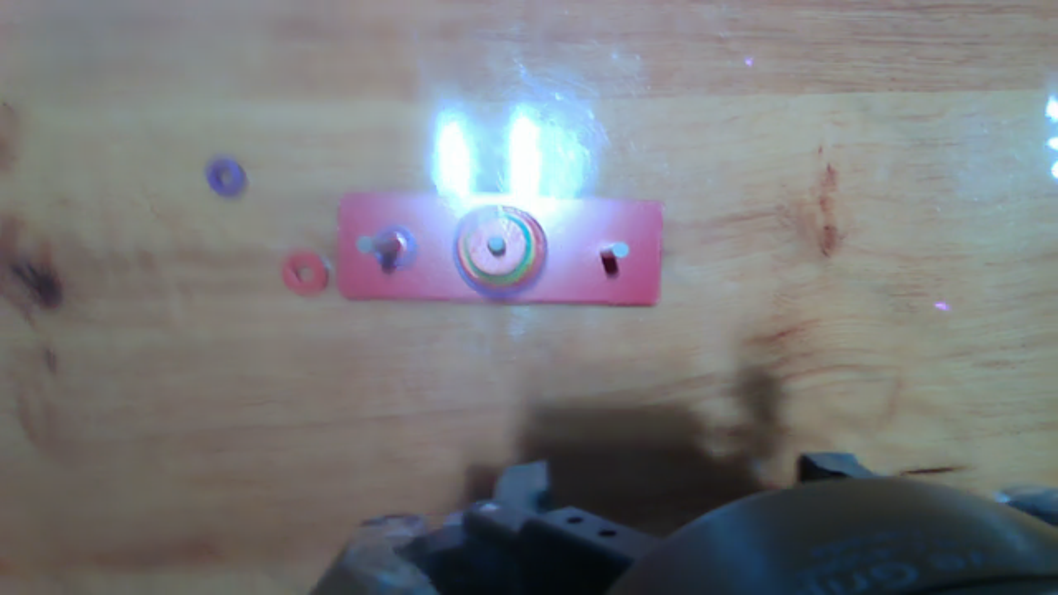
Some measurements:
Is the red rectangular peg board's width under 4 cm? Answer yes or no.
no
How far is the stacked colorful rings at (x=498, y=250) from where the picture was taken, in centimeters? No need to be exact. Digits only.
37
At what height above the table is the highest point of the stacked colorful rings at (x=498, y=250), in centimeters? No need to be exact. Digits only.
6
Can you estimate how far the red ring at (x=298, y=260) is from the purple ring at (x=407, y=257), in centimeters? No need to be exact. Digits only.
6
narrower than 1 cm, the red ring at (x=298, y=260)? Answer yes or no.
no
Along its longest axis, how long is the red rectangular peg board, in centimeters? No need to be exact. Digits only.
18
